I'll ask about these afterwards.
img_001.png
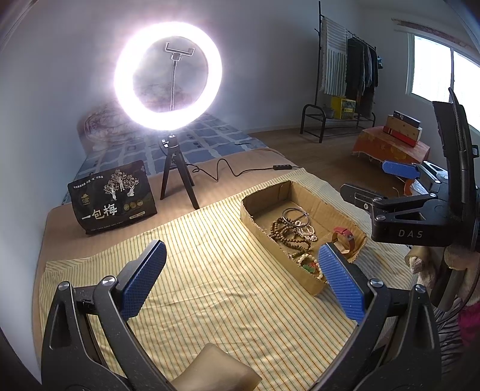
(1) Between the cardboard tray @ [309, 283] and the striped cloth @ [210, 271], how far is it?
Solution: 0.187 m
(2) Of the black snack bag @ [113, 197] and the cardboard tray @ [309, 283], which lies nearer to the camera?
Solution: The cardboard tray
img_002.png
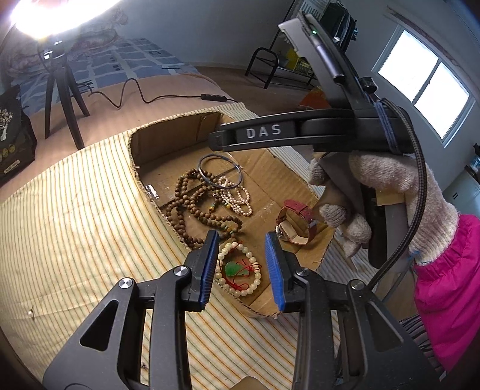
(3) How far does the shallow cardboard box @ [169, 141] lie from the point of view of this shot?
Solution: 0.257 m
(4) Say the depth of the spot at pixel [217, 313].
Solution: 0.168 m
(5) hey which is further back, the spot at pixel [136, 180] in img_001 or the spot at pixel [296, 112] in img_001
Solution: The spot at pixel [296, 112] in img_001
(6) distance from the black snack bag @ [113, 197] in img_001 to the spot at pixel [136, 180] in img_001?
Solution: 0.077 m
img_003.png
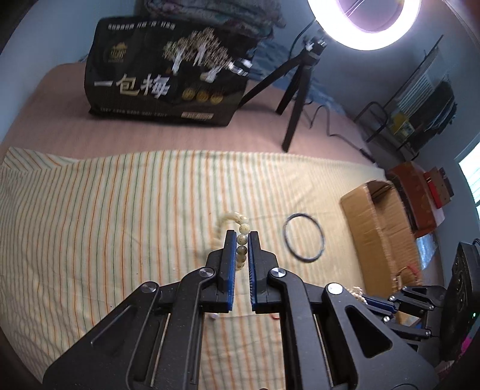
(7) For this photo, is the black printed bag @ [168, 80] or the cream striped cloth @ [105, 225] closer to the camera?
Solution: The cream striped cloth
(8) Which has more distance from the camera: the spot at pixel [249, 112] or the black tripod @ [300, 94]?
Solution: The spot at pixel [249, 112]
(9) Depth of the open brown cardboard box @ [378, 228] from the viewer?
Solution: 0.207 m
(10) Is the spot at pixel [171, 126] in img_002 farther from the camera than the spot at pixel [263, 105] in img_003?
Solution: No
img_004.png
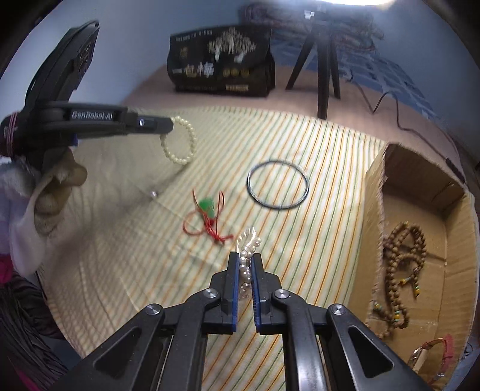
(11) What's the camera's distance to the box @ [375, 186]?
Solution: 0.131 m
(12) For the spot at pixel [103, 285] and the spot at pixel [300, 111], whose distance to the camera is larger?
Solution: The spot at pixel [300, 111]
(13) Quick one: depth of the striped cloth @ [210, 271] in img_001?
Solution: 0.333 m
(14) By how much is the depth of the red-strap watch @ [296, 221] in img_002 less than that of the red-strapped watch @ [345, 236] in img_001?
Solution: 0.063 m
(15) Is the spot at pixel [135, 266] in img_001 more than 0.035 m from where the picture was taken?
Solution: Yes
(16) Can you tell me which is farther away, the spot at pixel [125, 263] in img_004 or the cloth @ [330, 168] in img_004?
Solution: The cloth @ [330, 168] in img_004
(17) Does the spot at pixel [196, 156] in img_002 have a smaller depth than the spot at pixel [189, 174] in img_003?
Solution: No
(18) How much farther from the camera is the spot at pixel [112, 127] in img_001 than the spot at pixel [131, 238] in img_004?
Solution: 0.709 m
